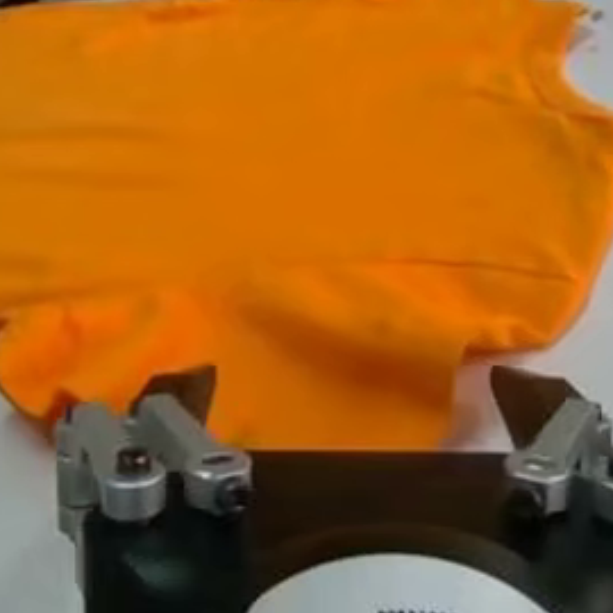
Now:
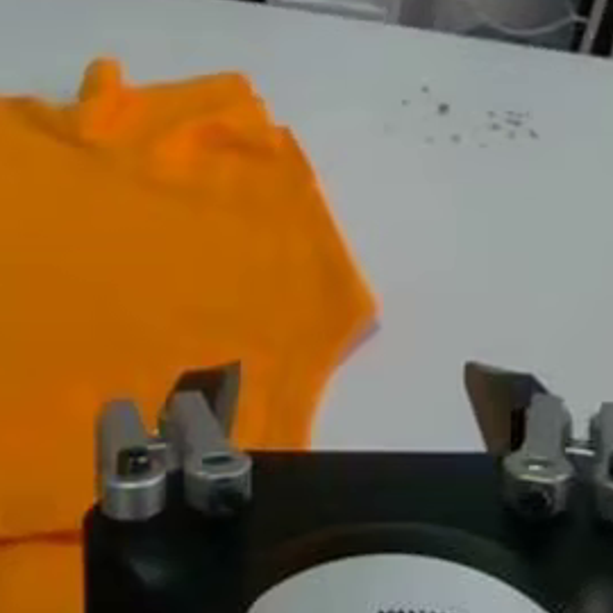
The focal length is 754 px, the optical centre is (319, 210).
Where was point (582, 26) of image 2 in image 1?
out of view
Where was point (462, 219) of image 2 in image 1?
out of view
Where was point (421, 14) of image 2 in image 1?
out of view
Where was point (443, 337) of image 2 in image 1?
out of view
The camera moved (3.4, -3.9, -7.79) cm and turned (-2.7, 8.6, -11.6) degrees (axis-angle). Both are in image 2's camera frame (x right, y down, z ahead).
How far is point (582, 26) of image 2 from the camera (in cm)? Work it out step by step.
In image 1: out of view, so can't triangulate
Depth ≈ 162.6 cm
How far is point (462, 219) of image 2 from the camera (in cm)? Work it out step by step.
In image 1: out of view, so can't triangulate
Depth ≈ 45.6 cm
